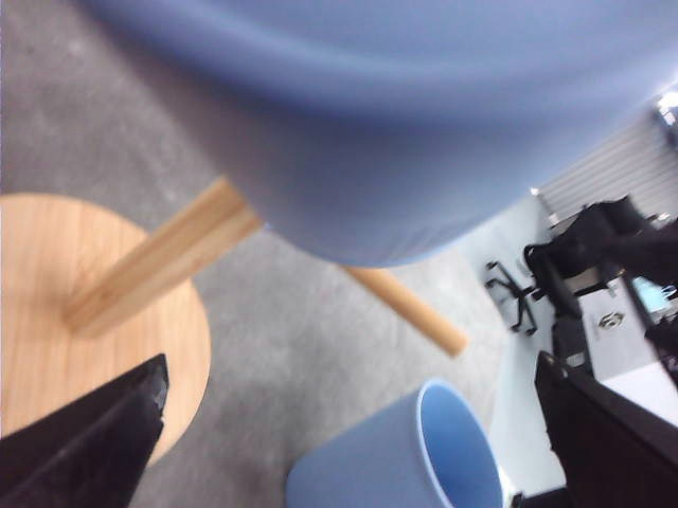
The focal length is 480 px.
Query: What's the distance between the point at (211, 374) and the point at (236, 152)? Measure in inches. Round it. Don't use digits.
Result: Nine inches.
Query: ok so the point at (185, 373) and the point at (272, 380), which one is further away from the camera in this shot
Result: The point at (272, 380).
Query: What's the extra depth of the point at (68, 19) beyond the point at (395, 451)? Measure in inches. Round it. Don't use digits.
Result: Four inches.
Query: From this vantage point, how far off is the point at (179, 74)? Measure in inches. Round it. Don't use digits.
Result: Three inches.
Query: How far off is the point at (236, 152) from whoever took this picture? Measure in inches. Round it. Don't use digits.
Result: Four inches.
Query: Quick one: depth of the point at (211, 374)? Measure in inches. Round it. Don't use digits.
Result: Twelve inches.
